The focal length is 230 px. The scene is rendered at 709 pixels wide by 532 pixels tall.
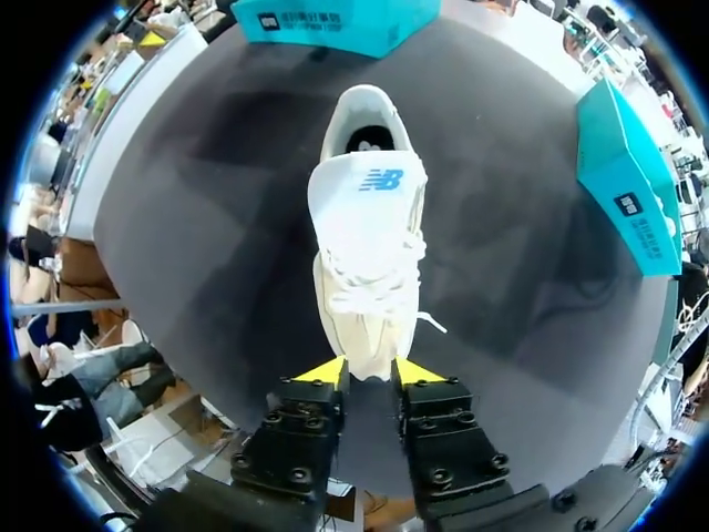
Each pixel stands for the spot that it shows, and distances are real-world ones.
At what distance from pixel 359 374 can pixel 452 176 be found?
0.257 meters

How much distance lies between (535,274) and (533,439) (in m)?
0.301

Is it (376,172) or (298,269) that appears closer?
(376,172)

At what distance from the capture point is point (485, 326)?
0.266 metres

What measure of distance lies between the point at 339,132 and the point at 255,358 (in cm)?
28.4

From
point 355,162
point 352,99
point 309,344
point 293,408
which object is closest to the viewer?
point 293,408

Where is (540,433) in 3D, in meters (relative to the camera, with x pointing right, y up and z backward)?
(0.304, -0.289, -0.257)

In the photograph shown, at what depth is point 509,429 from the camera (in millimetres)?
259

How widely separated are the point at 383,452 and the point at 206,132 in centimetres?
59.2

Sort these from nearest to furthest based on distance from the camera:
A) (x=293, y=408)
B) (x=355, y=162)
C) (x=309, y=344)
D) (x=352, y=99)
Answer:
1. (x=293, y=408)
2. (x=355, y=162)
3. (x=352, y=99)
4. (x=309, y=344)

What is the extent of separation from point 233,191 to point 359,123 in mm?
204

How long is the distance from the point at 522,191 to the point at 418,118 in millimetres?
183

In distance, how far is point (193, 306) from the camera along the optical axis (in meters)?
0.269

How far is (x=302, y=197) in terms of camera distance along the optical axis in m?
0.273

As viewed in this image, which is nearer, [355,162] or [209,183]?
[355,162]

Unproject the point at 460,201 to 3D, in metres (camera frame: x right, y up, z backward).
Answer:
(0.114, 0.091, -0.271)

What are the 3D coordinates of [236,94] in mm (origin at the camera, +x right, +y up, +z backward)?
(-248, 329, -282)

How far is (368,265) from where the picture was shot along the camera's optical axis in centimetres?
16.1

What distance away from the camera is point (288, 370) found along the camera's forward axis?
0.265 metres

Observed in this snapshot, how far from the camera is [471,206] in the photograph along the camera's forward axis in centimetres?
27.1

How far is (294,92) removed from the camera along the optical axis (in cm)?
27.9

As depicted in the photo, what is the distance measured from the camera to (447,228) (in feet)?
0.886

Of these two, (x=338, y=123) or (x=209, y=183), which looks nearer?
(x=338, y=123)
